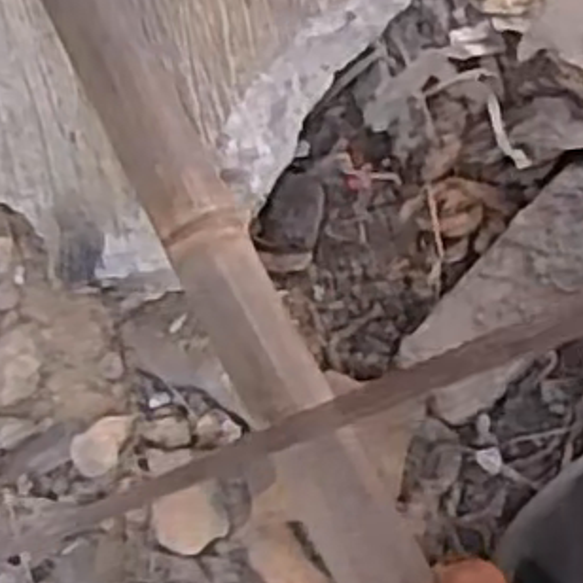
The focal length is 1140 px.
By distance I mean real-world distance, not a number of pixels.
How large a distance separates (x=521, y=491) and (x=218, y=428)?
167 millimetres

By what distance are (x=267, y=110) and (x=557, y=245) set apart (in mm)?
169

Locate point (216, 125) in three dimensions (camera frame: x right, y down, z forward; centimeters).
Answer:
(-3.8, -8.6, 59.5)

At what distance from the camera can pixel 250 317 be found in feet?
1.763

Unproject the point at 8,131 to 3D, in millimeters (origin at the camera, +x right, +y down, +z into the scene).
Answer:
(-147, -84, 616)

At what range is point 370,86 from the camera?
63.7 centimetres

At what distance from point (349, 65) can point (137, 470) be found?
0.824ft

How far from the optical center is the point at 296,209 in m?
0.644

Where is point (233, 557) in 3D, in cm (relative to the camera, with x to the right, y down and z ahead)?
(-3.0, 14.0, 61.3)

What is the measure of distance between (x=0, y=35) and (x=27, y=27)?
0.015 m

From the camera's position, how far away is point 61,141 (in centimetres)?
61.2

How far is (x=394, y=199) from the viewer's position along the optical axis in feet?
2.105

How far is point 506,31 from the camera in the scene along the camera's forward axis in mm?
637

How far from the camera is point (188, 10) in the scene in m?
0.603

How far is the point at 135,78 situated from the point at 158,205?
0.207ft

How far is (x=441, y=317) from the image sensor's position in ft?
1.956

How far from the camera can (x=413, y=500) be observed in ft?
1.961

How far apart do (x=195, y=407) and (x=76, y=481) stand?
0.075 metres
